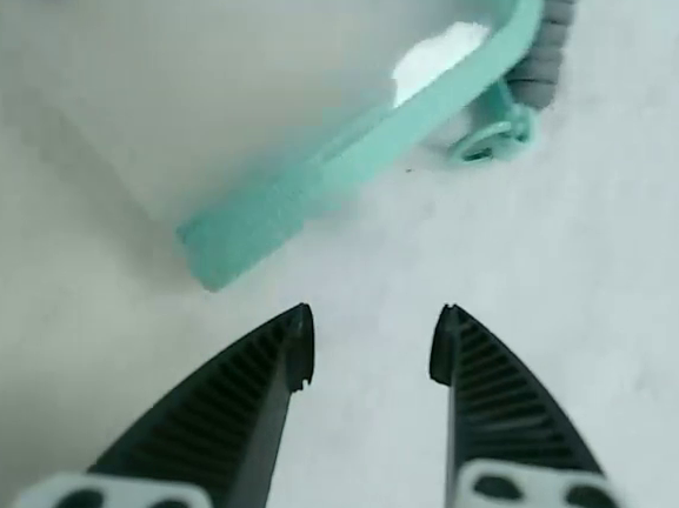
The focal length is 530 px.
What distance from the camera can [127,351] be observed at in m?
0.166

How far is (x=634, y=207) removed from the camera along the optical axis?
7.38 inches

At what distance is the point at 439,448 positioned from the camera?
182 millimetres

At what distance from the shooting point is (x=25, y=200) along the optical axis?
0.159 metres

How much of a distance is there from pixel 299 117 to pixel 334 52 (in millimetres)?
23

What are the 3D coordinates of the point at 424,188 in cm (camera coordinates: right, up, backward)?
(2.8, 2.2, -17.5)

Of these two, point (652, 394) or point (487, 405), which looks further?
point (652, 394)

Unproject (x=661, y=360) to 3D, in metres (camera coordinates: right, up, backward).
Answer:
(0.120, -0.040, -0.194)

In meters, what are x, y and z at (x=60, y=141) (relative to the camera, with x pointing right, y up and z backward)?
(-0.082, 0.033, -0.159)

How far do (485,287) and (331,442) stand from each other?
0.074 meters

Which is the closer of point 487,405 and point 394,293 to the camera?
point 487,405

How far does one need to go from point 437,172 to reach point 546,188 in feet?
0.131

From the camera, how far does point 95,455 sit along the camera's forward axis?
0.167 metres

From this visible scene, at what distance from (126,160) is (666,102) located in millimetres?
183

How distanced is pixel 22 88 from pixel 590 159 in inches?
7.15

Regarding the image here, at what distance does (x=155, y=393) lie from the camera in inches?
6.61

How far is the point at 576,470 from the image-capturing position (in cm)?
8.1

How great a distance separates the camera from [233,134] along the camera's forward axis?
16.5 cm

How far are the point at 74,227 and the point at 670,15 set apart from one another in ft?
0.689

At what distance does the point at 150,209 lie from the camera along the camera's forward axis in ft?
0.538

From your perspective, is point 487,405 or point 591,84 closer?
point 487,405
